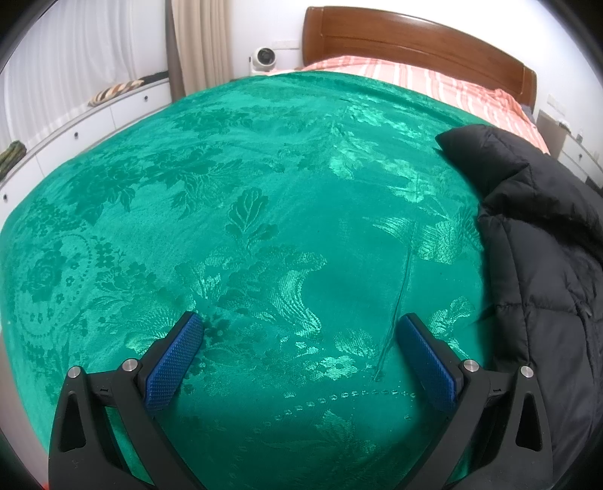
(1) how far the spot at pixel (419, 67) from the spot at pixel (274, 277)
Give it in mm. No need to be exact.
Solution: 1677
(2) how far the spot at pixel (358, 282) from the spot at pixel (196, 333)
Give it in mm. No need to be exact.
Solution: 83
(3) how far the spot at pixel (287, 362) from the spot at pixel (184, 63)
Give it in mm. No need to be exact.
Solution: 1926
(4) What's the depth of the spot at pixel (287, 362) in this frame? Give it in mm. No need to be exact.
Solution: 91
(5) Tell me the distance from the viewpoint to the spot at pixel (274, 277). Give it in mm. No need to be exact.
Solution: 119
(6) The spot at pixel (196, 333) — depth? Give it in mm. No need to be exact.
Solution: 92
